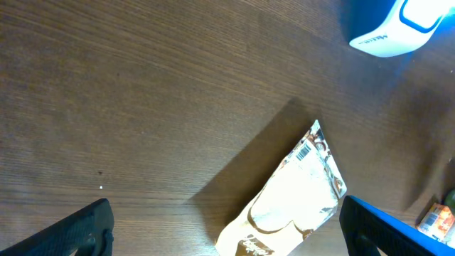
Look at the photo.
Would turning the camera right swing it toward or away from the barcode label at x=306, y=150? Toward
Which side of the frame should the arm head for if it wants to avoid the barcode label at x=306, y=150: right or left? Left
